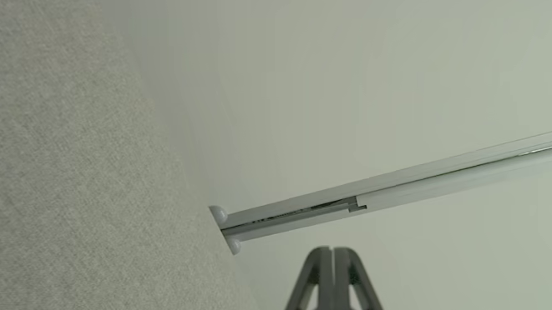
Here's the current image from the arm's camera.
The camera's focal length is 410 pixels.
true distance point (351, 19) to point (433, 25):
12.6 cm
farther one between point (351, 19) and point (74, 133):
point (351, 19)
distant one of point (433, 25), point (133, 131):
point (433, 25)
